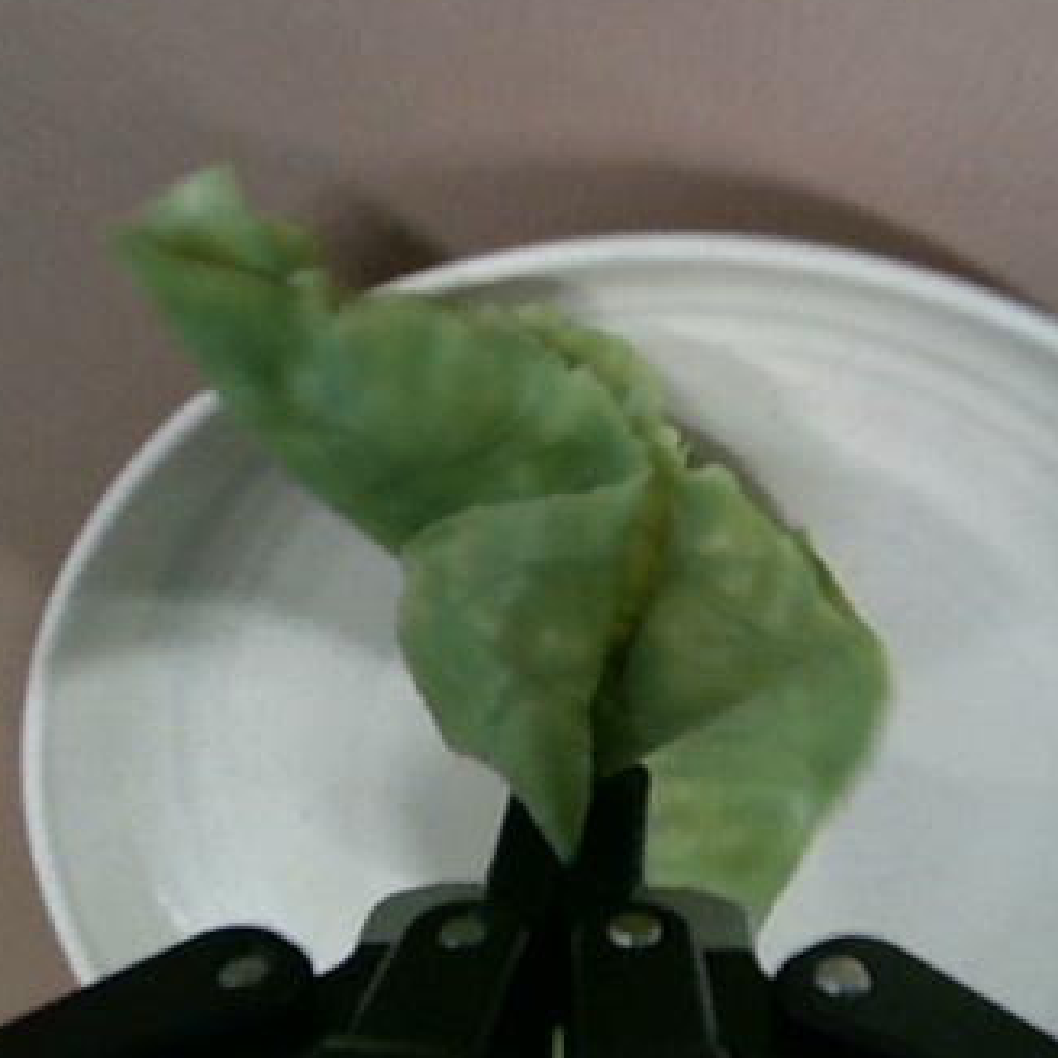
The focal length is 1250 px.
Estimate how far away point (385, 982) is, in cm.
10.9
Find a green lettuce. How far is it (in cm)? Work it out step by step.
Pixel: (608, 614)
Endpoints: (200, 171), (807, 840)
Span in the image = √((807 - 200)² + (840 - 171)²) = 903 px
Actual span ≈ 11.6 cm
Distance from the camera = focal length · actual span / span in the image = 1250 · 11.6 / 903 = 16.1 cm
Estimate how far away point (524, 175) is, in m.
0.17
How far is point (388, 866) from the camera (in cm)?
20.2
